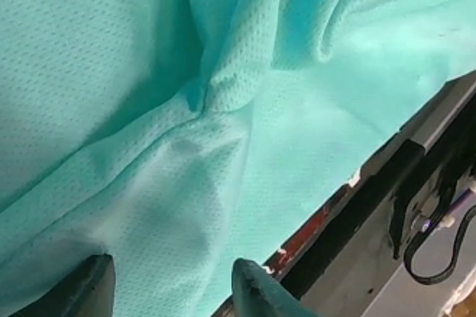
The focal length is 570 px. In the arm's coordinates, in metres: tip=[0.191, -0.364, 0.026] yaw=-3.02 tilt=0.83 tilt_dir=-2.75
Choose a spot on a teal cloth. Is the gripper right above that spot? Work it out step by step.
Teal cloth: at (2, 61)
Spot straight below the gripper: (165, 267)
Error right in the image ≈ -0.029 m
Error up in the image ≈ 0.065 m
Image right, in the arm's axes = (cos(yaw), sin(yaw)) = (cos(-3.02), sin(-3.02)) = (-0.993, -0.121)
Image up, in the arm's axes = (-sin(yaw), cos(yaw)) = (0.121, -0.993)
Move = error right · image right + error up · image up = -0.029 · (-0.993, -0.121) + 0.065 · (0.121, -0.993) = (0.037, -0.061) m
Goal = tip + move = (0.191, -0.364) + (0.037, -0.061) = (0.228, -0.425) m
Length of the move = √(0.037² + (-0.061)²) = 0.071 m
Lined up (within 0.02 m)? 0.071 ≥ 0.02, so no
